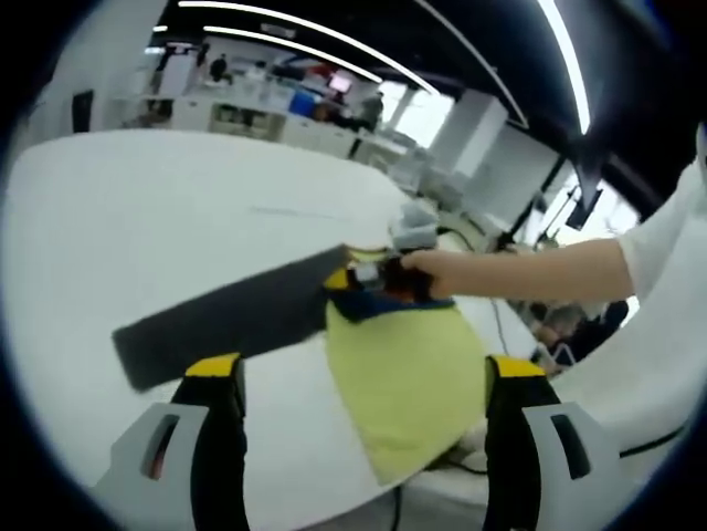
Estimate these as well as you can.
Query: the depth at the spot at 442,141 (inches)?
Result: 159.7 inches
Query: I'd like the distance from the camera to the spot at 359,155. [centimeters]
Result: 370.2 centimeters
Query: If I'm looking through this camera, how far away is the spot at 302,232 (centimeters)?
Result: 49.4 centimeters
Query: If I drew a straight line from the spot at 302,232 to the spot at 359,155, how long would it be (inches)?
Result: 142.8 inches
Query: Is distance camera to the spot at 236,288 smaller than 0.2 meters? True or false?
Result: false
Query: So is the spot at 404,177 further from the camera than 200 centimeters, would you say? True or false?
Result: true
